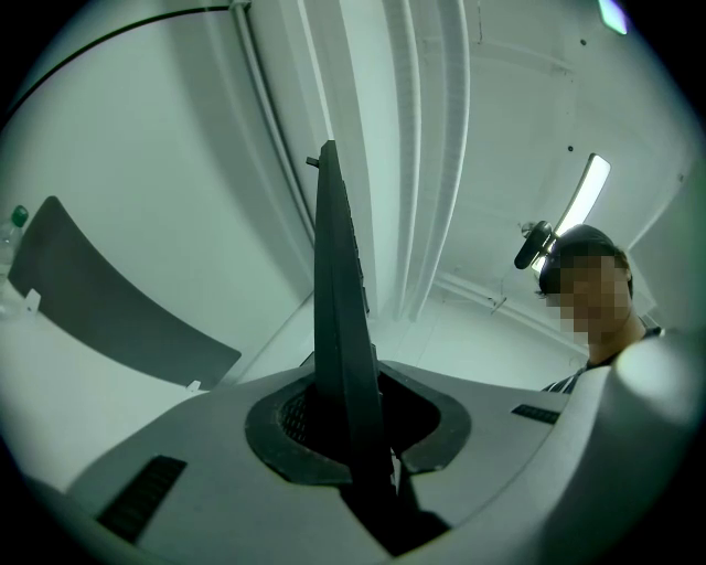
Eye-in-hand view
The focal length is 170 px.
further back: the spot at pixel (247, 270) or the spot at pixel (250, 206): The spot at pixel (247, 270)
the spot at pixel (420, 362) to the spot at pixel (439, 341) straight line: 35.8 cm
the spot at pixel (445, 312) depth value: 202.8 cm
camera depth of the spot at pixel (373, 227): 103.1 cm
